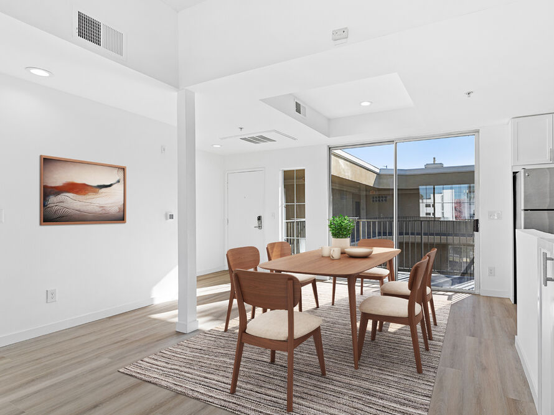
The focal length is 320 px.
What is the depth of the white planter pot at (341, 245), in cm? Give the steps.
Opposite edges: (330, 245), (350, 245)
Actual size ≈ 19.4 cm
Size in pixels = 350 − 330 = 20 px
Depth = focal length × actual size / size in pixels = 320 × 19.4 / 20 = 310.4 cm
